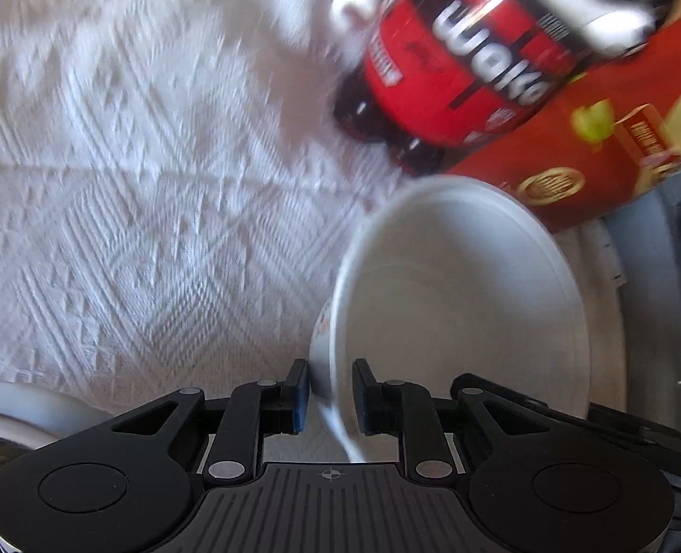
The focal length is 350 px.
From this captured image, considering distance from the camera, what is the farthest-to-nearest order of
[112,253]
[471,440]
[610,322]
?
[610,322], [112,253], [471,440]

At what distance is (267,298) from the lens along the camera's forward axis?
17.8cm

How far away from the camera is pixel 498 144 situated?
0.191 meters

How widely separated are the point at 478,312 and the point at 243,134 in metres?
0.160

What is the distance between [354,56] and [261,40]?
0.077 meters

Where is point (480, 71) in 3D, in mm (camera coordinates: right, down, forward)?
(65, -94, 132)

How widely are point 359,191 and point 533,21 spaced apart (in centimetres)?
14.5

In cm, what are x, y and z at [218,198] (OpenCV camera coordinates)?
(-6.4, -4.2, 17.5)

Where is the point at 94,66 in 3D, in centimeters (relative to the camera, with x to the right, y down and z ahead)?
(-13.0, -11.4, 12.8)

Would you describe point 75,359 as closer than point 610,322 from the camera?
Yes

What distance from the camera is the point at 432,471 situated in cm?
5.9

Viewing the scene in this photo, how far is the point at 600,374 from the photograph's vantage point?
0.289m

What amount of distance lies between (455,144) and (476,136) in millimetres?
15

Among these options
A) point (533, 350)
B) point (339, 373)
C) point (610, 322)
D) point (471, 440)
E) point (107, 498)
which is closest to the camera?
point (107, 498)

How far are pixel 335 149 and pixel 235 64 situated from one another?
0.083 m

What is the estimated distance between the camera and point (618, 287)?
303mm

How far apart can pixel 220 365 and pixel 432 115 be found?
0.168 metres

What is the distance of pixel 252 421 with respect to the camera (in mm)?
76

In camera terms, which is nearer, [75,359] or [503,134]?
[75,359]

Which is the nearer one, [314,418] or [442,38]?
[442,38]

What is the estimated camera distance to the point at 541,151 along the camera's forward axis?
18.0 cm

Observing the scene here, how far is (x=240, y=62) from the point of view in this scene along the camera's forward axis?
0.547 ft

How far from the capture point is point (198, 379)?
0.155 m
